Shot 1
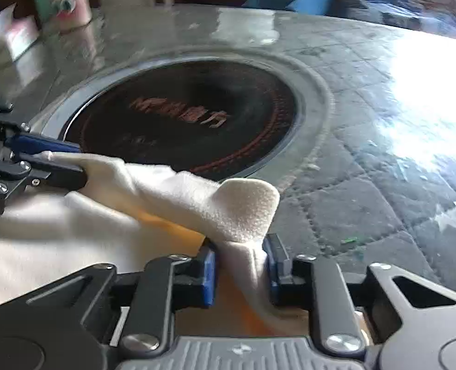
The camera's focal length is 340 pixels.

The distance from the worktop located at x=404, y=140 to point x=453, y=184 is 2.3 inches.
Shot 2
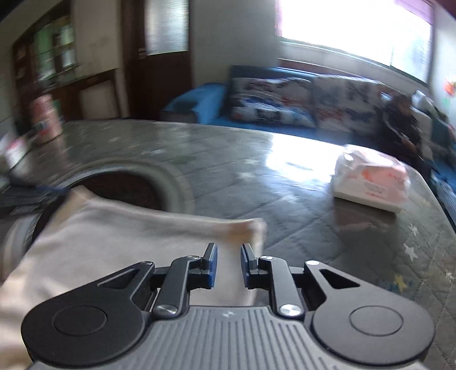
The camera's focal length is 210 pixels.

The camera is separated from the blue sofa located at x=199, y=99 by 45.4 inches.
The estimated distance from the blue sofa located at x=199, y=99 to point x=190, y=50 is 35.7 inches.
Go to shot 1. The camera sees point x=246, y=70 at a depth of 14.5 inches.
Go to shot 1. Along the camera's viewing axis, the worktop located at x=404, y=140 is 9.7 inches out.
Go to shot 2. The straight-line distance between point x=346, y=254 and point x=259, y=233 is 4.1 inches.
